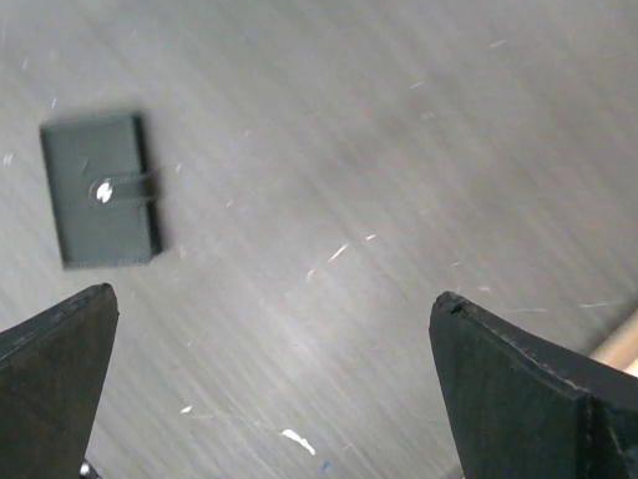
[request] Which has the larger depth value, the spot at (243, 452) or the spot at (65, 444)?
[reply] the spot at (243, 452)
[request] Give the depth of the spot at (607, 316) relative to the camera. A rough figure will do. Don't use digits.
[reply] thirty-nine centimetres
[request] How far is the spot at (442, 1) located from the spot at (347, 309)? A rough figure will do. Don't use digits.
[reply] twenty-two centimetres
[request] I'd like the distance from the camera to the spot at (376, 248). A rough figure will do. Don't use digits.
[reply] thirty-nine centimetres
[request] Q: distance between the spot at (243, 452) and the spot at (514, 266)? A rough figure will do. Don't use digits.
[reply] twenty-five centimetres
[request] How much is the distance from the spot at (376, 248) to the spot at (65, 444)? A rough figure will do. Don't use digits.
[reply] twenty-nine centimetres
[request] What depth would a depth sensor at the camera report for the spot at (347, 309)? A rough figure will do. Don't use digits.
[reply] forty centimetres
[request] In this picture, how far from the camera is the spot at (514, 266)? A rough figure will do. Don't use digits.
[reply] thirty-nine centimetres
